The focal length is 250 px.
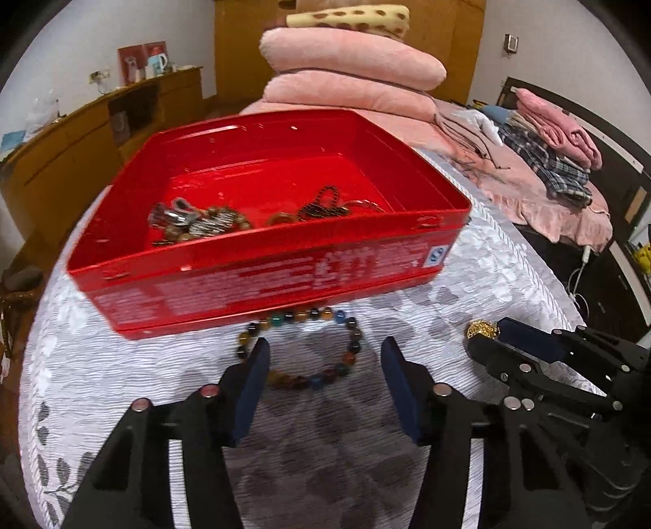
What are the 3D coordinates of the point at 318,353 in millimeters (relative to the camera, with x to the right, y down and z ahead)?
(-4, 44, 138)

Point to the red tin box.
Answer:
(261, 277)

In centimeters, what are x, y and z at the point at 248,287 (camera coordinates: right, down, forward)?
(-3.9, 0.5, 12.3)

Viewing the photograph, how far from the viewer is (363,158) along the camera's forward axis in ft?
0.883

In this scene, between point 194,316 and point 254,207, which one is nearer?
point 194,316

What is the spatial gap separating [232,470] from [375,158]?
0.945ft

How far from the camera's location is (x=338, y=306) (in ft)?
0.524

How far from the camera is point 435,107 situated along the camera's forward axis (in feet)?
2.336

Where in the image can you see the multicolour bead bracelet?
(301,350)

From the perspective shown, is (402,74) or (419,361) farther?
(402,74)

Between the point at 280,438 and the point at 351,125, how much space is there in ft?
1.043

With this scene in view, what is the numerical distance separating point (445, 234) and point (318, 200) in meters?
0.122

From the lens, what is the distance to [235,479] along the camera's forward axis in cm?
8.6

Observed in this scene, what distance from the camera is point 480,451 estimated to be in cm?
9.8

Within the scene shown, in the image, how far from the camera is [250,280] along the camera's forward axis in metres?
0.119

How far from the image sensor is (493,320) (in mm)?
158

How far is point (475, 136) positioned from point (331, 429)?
3.011ft

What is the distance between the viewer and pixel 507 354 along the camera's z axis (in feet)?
0.350

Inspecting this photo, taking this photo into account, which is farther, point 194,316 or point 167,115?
point 167,115
